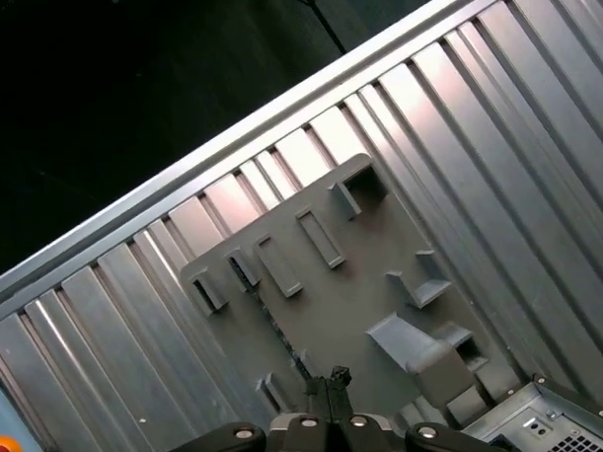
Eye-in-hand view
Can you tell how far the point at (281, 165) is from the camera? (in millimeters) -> Estimated at 380 mm.
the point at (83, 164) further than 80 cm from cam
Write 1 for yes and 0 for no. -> 1
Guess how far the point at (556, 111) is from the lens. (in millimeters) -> Maybe 380 mm.
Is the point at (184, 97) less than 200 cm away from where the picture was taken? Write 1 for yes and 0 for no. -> 1
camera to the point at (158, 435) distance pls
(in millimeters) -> The depth is 353 mm.
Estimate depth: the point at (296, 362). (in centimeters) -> About 33.5 cm from the camera.
